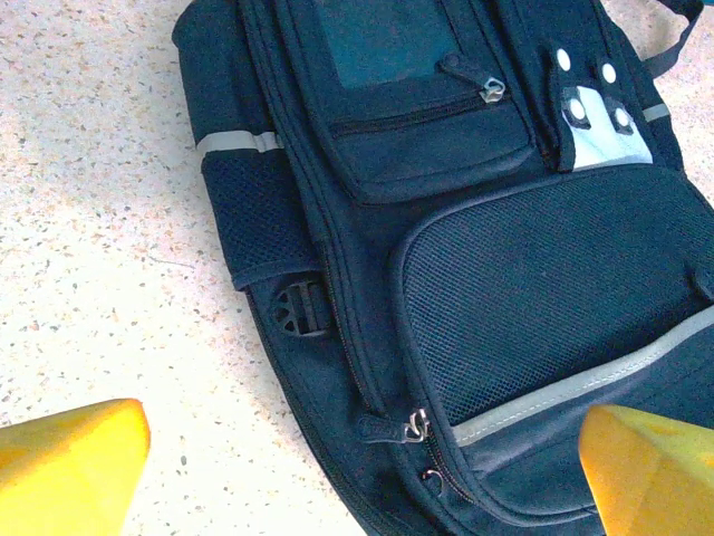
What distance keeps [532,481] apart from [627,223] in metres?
0.158

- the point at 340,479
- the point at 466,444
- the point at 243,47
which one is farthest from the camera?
the point at 243,47

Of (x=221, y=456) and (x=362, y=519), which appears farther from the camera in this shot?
(x=221, y=456)

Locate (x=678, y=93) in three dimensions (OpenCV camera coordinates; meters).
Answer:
(0.343, -0.185, 0.457)

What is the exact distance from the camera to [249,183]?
0.775 feet

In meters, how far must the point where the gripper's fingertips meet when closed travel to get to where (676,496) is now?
0.055

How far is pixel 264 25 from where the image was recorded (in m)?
0.240

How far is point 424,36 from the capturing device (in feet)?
0.840

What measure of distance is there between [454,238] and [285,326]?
0.098 m

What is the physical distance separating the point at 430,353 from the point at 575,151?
0.150m

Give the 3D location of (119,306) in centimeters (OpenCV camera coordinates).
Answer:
(-14.2, 2.3, 25.8)

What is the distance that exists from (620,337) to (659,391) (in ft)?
0.112

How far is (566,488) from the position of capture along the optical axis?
203 millimetres

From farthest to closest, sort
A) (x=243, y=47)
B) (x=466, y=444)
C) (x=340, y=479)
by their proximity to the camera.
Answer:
(x=243, y=47) → (x=340, y=479) → (x=466, y=444)

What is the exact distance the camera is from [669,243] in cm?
26.2

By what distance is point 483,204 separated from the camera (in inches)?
8.84

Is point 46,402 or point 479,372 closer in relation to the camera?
point 479,372

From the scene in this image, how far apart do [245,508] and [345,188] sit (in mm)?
194

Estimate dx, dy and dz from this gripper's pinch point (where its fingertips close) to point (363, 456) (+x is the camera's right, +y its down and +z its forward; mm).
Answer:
(2, 61, 125)

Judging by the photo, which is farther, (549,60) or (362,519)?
(549,60)

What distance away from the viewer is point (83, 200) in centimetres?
26.5

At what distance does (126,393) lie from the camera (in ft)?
0.816

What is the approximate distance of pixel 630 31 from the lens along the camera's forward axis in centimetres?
45.8

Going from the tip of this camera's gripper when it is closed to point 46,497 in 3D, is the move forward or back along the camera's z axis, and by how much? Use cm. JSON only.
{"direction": "back", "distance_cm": 2.7}

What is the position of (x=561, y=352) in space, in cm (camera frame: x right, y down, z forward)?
(10.4, 4.3, 22.0)

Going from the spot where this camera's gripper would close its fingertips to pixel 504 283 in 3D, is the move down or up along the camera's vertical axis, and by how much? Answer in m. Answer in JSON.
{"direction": "up", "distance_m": 0.026}

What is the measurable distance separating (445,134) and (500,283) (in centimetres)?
8.5
